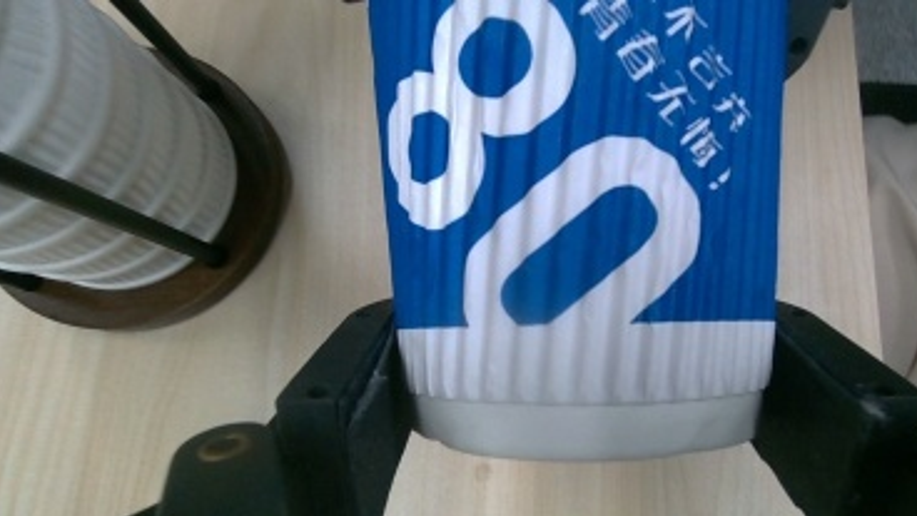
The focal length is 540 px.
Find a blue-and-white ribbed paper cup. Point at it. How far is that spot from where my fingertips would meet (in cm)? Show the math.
Where the fingertips would meet: at (573, 330), depth ≈ 11.2 cm
Blue-and-white ribbed paper cup: at (579, 115), depth ≈ 6.4 cm
Ahead = object depth - fingertip depth = 6.4 - 11.2 = -4.8 cm
Right of the fingertips ≈ -0.4 cm
Down from the fingertips ≈ -2.8 cm
Distance = √(ahead² + right² + down²) = √((-4.8)² + (-0.4)² + (-2.8)²) = 5.6 cm
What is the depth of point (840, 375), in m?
0.069
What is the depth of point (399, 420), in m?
0.086
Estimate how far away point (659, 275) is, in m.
0.067
